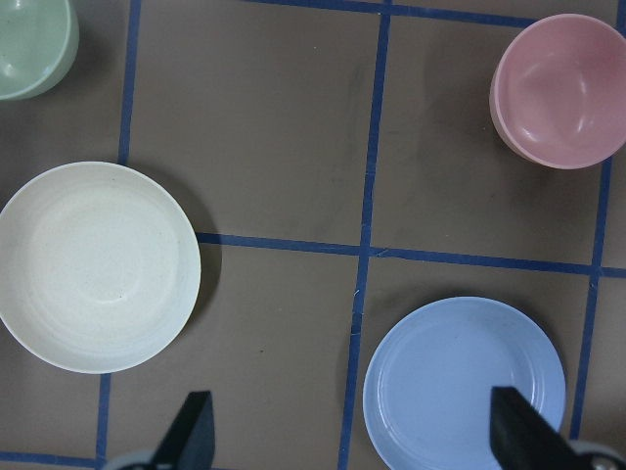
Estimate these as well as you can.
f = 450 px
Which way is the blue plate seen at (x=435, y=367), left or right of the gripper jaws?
With respect to the fingers, the blue plate seen at (x=435, y=367) is located on the right.
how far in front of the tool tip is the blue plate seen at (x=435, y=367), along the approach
Looking down the gripper's axis, the fingertips are behind the blue plate seen at (x=435, y=367) by 29.6 cm.
